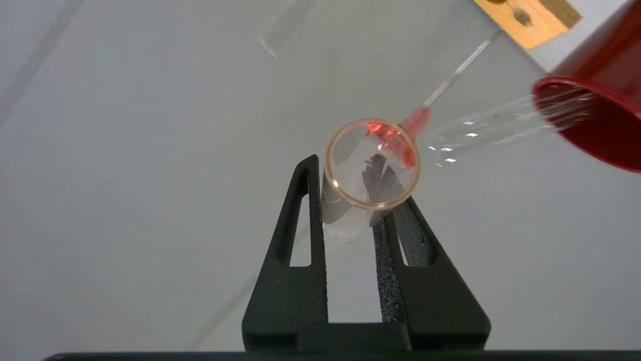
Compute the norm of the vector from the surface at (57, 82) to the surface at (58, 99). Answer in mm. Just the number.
21

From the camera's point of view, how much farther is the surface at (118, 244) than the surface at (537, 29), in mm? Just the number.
287

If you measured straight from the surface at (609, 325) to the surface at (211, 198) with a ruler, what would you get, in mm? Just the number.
525

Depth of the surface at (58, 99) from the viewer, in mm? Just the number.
423

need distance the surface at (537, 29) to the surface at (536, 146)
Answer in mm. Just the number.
251

